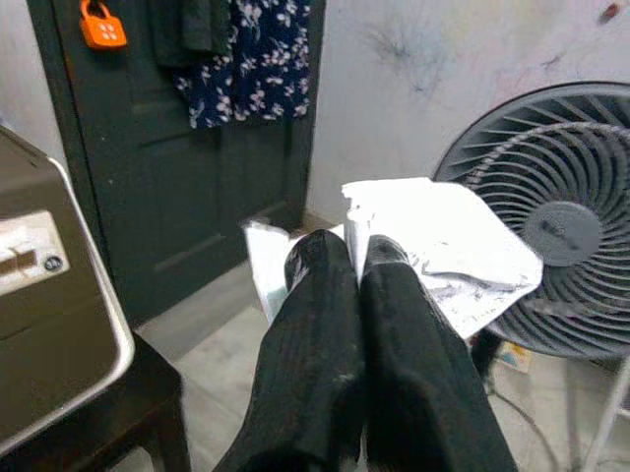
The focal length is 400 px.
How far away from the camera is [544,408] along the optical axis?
3.159 ft

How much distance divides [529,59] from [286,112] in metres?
0.616

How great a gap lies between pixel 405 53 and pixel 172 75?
64.5 cm

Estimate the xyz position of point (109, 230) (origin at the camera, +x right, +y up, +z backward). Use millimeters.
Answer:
(-451, 4, -887)

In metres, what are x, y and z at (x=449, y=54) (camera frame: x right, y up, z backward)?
(0.365, 0.477, -1.068)

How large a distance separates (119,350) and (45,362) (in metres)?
0.060

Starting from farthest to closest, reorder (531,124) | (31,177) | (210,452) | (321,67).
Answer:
(321,67) > (210,452) > (531,124) > (31,177)

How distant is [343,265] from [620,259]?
0.387 meters

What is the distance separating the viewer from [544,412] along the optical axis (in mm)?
953

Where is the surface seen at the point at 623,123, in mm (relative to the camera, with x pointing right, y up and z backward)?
(267, 94, -343)

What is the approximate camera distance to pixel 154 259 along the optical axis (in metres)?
1.010

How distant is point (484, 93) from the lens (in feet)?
3.459

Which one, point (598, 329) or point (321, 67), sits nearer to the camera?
point (598, 329)

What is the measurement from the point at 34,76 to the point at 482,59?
99.1 centimetres

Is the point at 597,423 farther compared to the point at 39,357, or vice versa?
the point at 597,423

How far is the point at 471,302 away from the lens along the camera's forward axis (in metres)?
0.120

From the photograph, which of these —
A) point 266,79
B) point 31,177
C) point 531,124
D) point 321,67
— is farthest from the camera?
point 321,67

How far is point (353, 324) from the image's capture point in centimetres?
6.4

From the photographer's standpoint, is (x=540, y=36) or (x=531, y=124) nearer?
(x=531, y=124)

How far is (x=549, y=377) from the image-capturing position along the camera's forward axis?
3.420 ft

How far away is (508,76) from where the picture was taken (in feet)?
3.313

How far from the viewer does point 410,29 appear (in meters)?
1.101

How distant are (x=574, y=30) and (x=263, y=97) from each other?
0.745 metres
